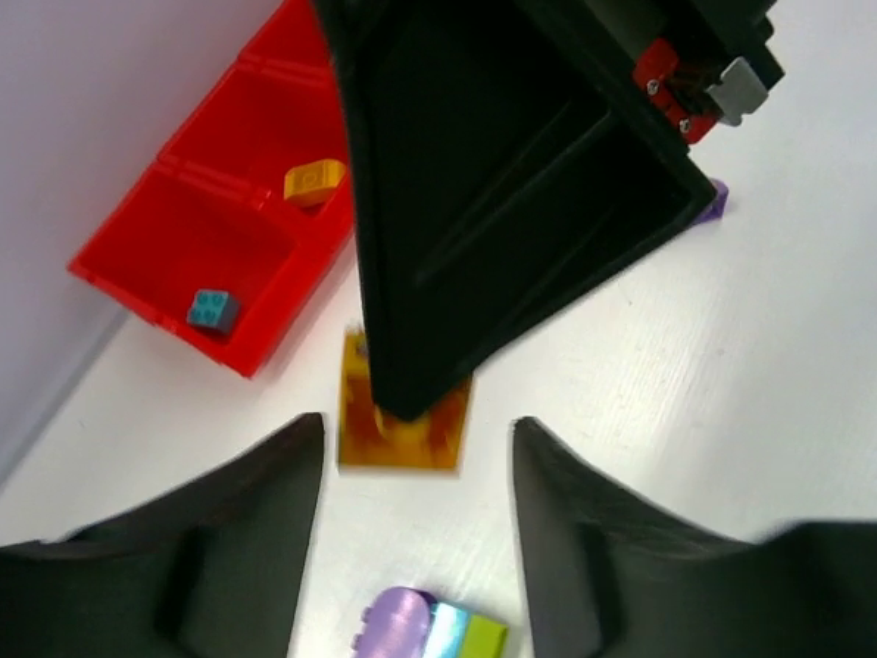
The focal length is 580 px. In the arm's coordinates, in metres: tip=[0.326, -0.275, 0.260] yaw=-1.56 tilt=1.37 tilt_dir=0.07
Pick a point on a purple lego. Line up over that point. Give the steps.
Purple lego: at (390, 644)
Where the gripper would land: (414, 427)
Error right in the image ≈ -0.078 m
Error up in the image ≈ -0.046 m
Image right, in the arm's axes = (cos(yaw), sin(yaw)) = (cos(-1.56), sin(-1.56)) = (0.011, -1.000)
Image up, in the arm's axes = (-sin(yaw), cos(yaw)) = (1.000, 0.011)
Move = error right × image right + error up × image up = -0.078 × (0.011, -1.000) + (-0.046) × (1.000, 0.011) = (-0.047, 0.077) m
New position = tip + move = (0.326, -0.275) + (-0.047, 0.077) = (0.279, -0.198) m
Distance to move = √((-0.047)² + 0.077²) = 0.090 m
Already lined up (within 0.02 m)? 0.090 ≥ 0.02, so no
